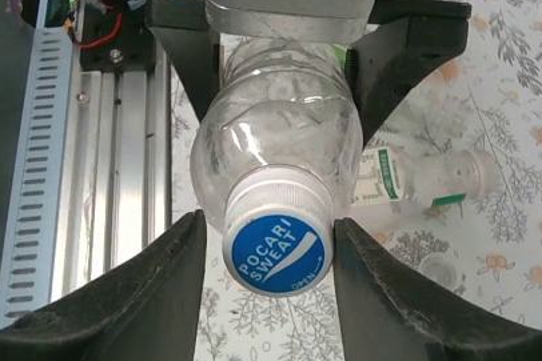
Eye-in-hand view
What lateral offset do the fingertips have to make up to be aligned with the blue-and-white cap at pixel column 274, row 247?
0.2 cm to the right.
